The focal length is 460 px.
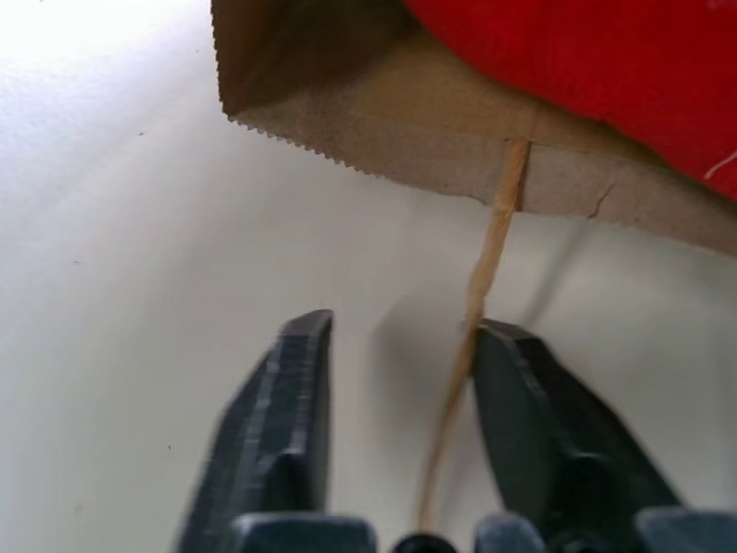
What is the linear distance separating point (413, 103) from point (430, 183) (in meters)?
0.022

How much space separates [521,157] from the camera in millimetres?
114

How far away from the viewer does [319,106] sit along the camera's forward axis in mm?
127

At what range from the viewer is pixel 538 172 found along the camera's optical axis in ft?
0.375

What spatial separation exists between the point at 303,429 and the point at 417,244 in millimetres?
72

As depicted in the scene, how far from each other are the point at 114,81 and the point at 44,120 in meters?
0.027

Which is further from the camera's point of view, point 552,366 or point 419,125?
point 419,125

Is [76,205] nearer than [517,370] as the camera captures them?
No

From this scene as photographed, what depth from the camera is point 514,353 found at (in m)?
0.078

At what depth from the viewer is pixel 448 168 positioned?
12.2 centimetres

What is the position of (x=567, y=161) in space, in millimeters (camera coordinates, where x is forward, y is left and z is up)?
(111, -51, 29)

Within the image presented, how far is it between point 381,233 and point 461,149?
3.1cm

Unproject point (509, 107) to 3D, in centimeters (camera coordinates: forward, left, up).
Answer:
(11.7, -3.8, 4.4)

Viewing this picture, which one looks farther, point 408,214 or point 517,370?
point 408,214

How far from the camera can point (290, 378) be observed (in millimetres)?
70

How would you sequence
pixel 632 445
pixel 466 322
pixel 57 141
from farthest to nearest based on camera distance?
pixel 57 141, pixel 466 322, pixel 632 445

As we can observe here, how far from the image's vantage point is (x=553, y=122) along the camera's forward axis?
0.370 ft

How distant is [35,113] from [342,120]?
0.372 feet

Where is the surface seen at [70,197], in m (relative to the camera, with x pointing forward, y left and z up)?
(0.144, 0.094, 0.026)

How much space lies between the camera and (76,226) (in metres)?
0.141

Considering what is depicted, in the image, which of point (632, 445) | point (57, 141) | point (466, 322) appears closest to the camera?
point (632, 445)

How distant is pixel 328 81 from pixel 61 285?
99mm

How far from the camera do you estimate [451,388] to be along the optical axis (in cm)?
10.2
